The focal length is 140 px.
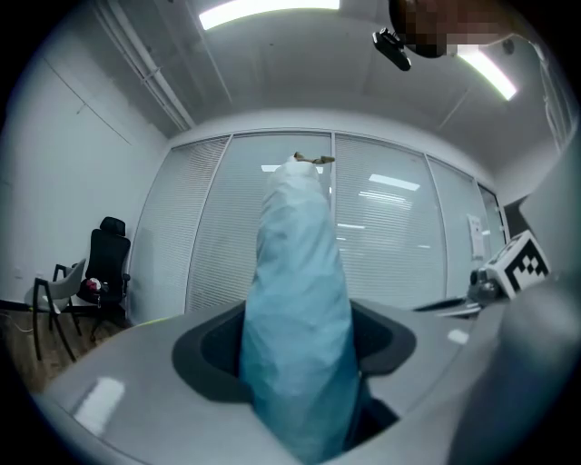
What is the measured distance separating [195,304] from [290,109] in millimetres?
2258

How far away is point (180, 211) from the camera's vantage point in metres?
1.11

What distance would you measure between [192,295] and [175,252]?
41.6cm

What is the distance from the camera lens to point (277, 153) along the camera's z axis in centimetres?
118.0

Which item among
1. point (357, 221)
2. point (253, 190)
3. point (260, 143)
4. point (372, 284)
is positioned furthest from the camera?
point (260, 143)

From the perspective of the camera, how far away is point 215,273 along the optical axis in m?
0.93

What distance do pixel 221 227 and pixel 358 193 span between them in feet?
3.68

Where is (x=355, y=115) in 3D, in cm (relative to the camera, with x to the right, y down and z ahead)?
(74.2, -137.4, 125.0)

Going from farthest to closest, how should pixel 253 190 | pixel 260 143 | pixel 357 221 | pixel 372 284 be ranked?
pixel 260 143
pixel 253 190
pixel 357 221
pixel 372 284

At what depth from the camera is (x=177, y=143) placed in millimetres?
1424

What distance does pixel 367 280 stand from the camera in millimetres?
844

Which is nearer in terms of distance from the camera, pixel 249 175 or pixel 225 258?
pixel 225 258

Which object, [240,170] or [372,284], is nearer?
[372,284]

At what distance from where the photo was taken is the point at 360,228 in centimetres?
93.9

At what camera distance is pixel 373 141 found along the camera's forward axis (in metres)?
1.14

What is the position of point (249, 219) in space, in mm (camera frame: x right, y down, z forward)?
(-335, -95, 1024)

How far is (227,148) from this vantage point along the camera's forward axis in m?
1.26

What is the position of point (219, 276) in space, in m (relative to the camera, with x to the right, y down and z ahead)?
(-0.550, 0.337, 0.927)

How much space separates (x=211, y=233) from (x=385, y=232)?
135.6 cm

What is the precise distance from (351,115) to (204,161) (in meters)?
1.76

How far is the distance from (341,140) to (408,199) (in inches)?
32.98

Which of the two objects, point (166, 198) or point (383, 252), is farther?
point (166, 198)

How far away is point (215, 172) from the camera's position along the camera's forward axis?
3.863ft
